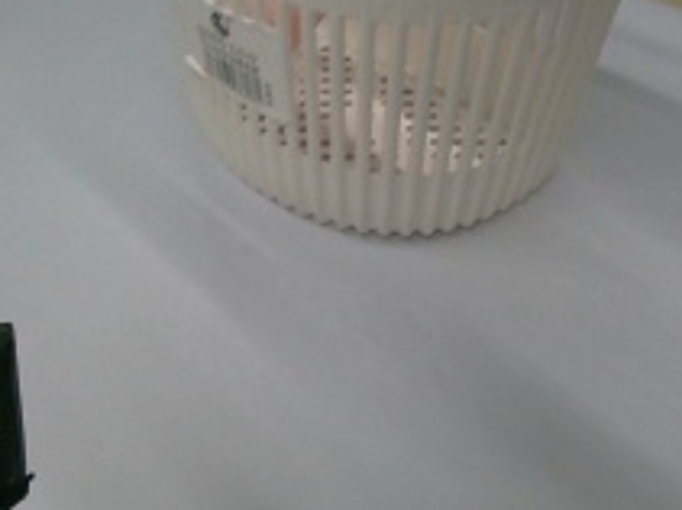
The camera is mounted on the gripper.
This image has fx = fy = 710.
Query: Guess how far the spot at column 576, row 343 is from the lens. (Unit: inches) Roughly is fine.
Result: 8 inches
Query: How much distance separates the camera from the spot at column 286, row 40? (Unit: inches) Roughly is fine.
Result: 8 inches
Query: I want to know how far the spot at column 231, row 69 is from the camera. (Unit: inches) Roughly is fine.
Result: 9 inches
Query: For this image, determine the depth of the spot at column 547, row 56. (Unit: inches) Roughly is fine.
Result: 8 inches
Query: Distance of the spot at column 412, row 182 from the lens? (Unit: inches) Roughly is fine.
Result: 9 inches
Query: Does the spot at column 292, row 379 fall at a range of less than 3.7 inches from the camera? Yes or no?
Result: No
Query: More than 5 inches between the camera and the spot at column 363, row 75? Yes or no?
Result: Yes
